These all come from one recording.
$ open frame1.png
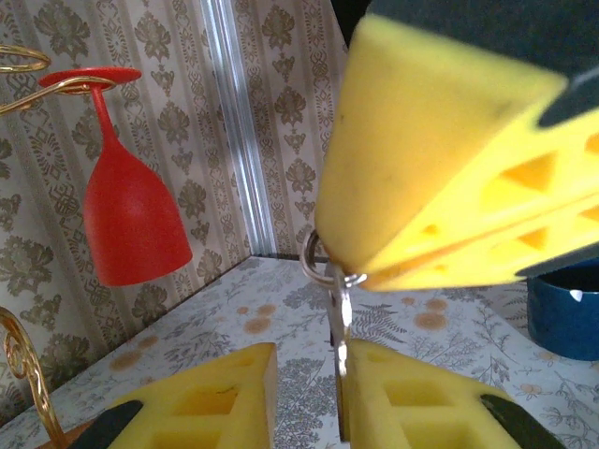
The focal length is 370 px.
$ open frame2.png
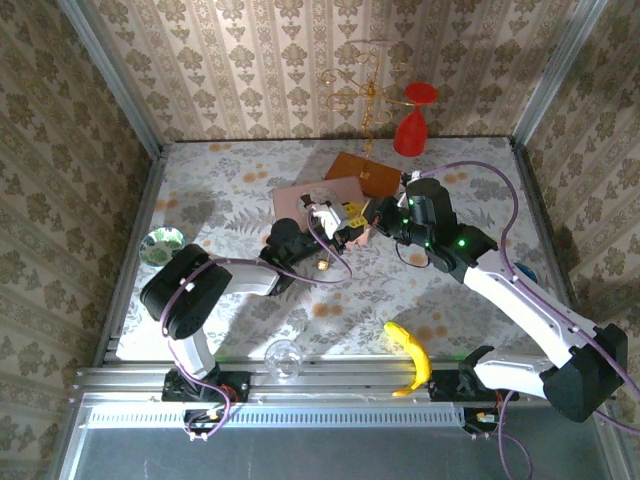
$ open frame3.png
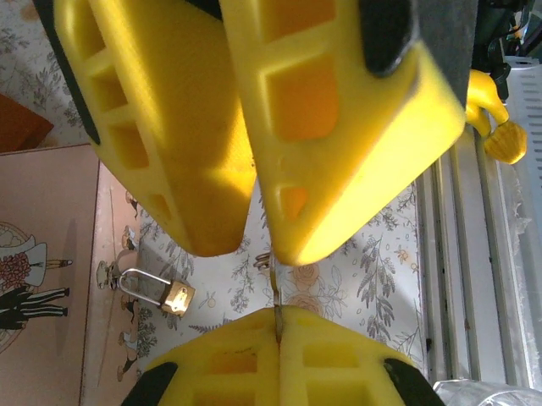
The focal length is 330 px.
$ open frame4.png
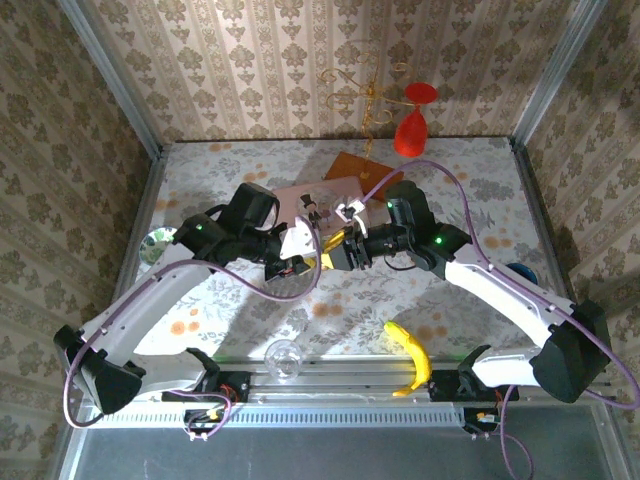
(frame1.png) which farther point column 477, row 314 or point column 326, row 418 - point column 477, row 314
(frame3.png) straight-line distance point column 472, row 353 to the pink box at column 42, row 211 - 40.2 centimetres
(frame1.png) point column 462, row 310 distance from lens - 48.7 centimetres
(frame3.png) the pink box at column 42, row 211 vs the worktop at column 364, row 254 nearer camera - the pink box
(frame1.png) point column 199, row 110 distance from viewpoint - 67.3 centimetres
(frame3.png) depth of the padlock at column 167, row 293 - 31.0 centimetres
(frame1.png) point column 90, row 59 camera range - 49.9 centimetres
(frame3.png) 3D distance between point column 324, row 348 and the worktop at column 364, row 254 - 27.5 centimetres
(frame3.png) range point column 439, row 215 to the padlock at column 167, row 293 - 28.4 centimetres
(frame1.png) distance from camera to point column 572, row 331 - 36.3 centimetres
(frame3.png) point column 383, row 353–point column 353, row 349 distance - 0.6 centimetres
